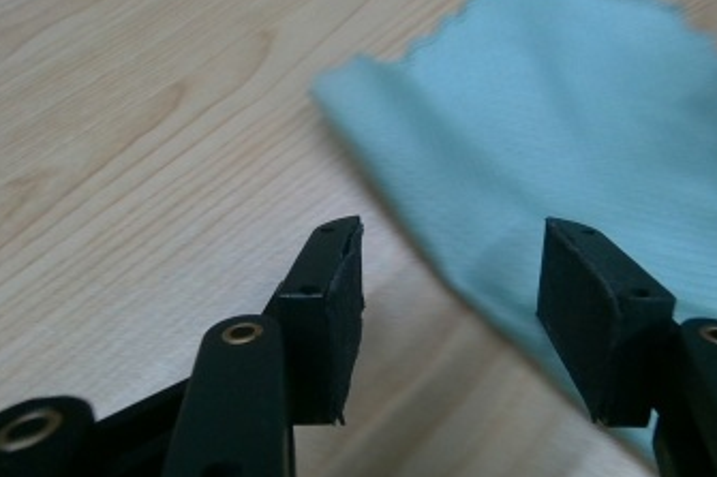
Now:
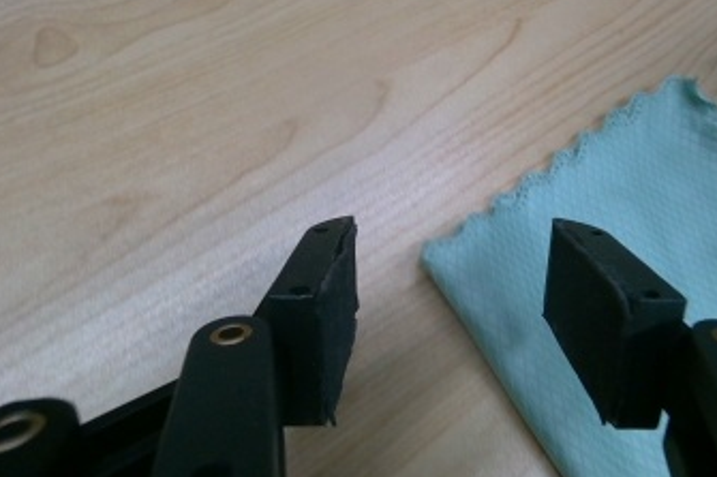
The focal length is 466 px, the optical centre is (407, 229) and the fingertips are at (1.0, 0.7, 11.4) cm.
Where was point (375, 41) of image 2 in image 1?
out of view
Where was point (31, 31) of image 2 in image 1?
out of view
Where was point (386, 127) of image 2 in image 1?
[270, 74]
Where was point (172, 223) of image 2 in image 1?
[70, 193]
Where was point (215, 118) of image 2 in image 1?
[107, 94]
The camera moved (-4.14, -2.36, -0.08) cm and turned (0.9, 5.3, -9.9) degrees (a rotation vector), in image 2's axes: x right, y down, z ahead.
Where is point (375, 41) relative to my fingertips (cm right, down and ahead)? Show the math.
Same point in image 1: out of view, so can't triangulate
Depth ≈ 16.0 cm
Right of the camera = (x − centre x) × depth ÷ focal length = (375 − 407) × 16.0 ÷ 466 = -1.1 cm
Down from the camera = (y − centre y) × depth ÷ focal length = (41 − 229) × 16.0 ÷ 466 = -6.5 cm
Offset = (right, down, depth) − fingertips = (-1.1, -6.5, 16.0) − (1.0, 0.7, 11.4) = (-2.1, -7.2, 4.6) cm
Between the fingers? no
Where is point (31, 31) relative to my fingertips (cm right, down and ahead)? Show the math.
Same point in image 1: out of view, so can't triangulate
Depth ≈ 13.7 cm
Right of the camera ≈ -11.2 cm
Down from the camera ≈ -5.9 cm
Offset = (right, down, depth) − fingertips = (-11.2, -5.9, 13.7) − (1.0, 0.7, 11.4) = (-12.2, -6.6, 2.3) cm
Between the fingers? no
